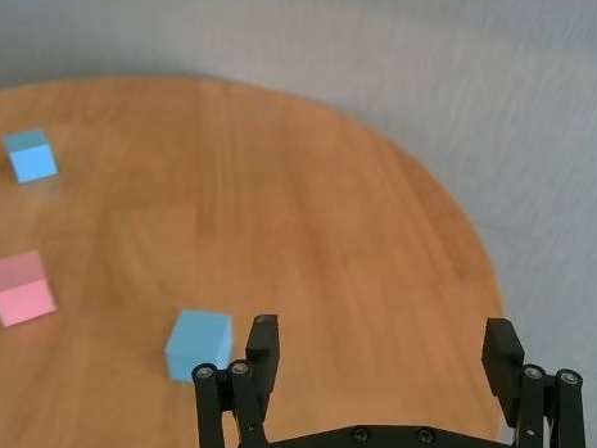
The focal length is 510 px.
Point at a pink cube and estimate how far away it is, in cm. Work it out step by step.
Position in the image: (19, 294)
Edge pixels: (8, 257), (27, 318)
Size in pixels = sqrt((27 - 8)**2 + (318 - 257)**2) = 64 px
Physical size ~ 4.1 cm
Distance from the camera = focal length * physical size / size in pixels = 510 * 4.1 / 64 = 32.7 cm
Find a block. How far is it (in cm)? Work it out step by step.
Position in the image: (202, 334)
Edge pixels: (166, 345), (231, 345)
Size in pixels = 231 - 166 = 65 px
Physical size ~ 3.7 cm
Distance from the camera = focal length * physical size / size in pixels = 510 * 3.7 / 65 = 29.0 cm
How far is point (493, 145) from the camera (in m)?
0.57
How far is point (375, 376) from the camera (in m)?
0.32
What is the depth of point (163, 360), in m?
0.31
